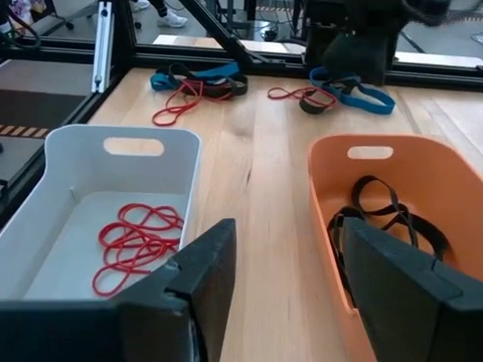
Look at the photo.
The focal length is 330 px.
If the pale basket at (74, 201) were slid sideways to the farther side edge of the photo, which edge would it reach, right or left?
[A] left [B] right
B

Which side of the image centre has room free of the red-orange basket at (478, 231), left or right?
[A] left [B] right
A

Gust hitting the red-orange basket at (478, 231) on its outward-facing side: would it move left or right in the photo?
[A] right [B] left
B

